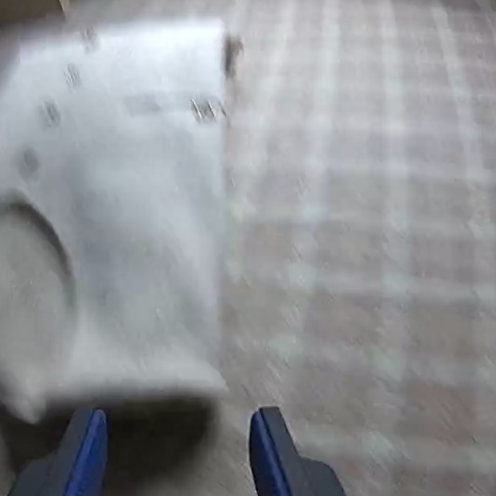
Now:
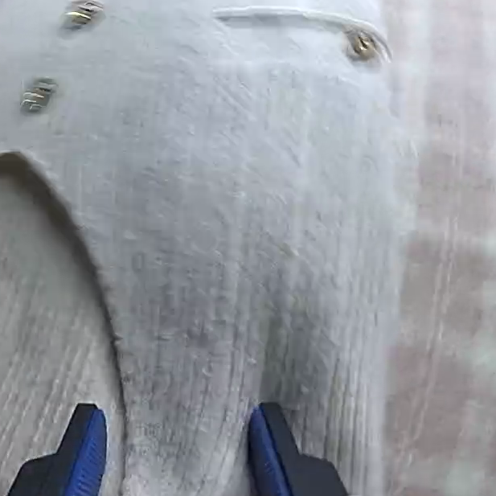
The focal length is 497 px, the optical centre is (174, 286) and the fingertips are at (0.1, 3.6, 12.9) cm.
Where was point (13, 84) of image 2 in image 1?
[7, 158]
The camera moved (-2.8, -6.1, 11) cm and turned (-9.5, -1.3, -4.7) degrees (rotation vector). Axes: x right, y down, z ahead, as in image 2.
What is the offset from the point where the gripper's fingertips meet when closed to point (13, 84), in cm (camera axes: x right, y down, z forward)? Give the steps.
Same point in image 1: (7, 158)
Lens distortion: too large to triangulate
Depth ≈ 18.0 cm
Right of the camera ≈ -6.5 cm
Down from the camera ≈ -8.1 cm
From the fingertips = (right, down, depth) - fingertips = (-6.5, -8.1, 18.0) - (0.1, 3.6, 12.9) = (-6.6, -11.7, 5.1) cm
Would the fingertips close on that exact spot? no
